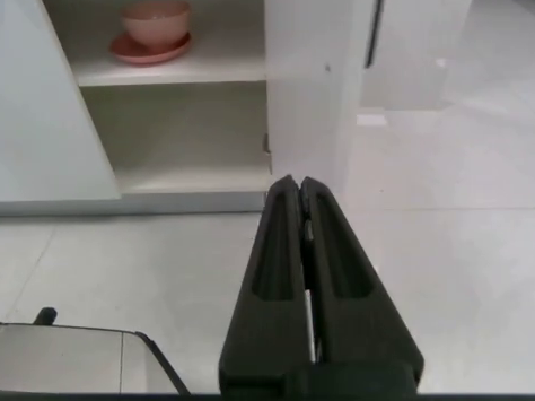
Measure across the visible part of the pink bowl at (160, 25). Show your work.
True size ≈ 12.6 cm
Endpoints: (124, 25), (189, 25)
Size in pixels = 189 − 124 = 65 px
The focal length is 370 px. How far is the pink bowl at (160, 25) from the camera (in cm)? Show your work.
Distance from the camera = focal length × true size / size in pixels = 370 × 12.6 / 65 = 71.7 cm
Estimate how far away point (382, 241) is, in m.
0.921
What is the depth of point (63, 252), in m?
0.917
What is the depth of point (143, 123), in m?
1.050
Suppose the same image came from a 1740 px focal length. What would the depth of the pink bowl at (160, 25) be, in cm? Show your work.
Distance from the camera = focal length × true size / size in pixels = 1740 × 12.6 / 65 = 337.3 cm
